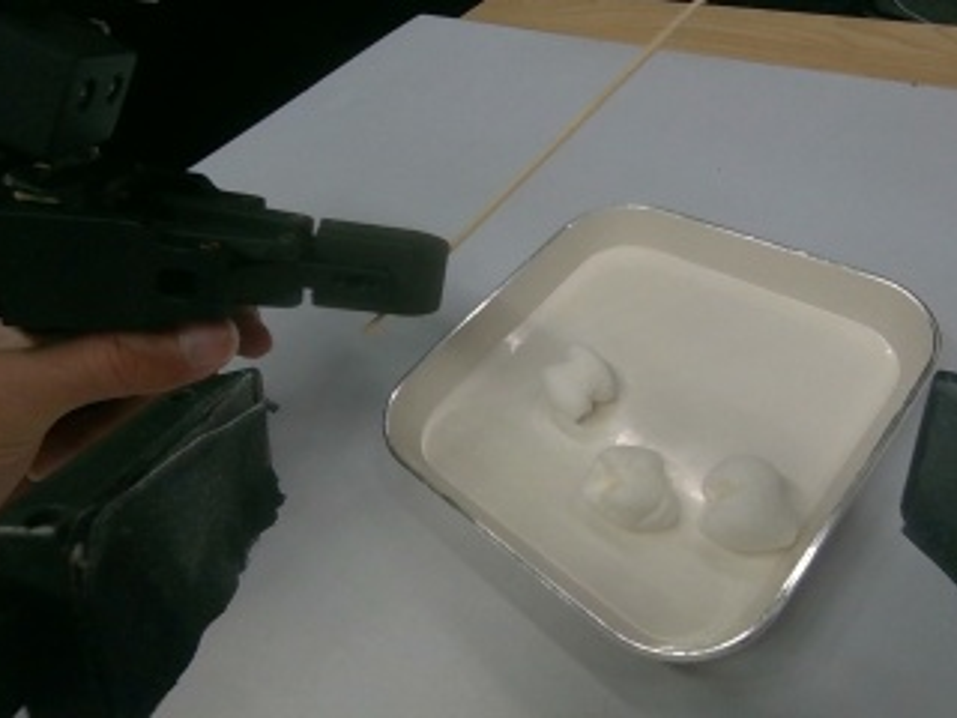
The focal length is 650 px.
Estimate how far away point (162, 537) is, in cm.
6.4
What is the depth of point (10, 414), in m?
0.17
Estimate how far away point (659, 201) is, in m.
0.31
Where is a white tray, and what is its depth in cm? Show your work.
Position in the image: (865, 321)
Edge pixels: (533, 572), (781, 245)
Size in pixels = √((781 − 533)² + (572 − 245)²) = 410 px
Real size ≈ 14.9 cm
Depth = focal length × real size / size in pixels = 650 × 14.9 / 410 = 23.6 cm
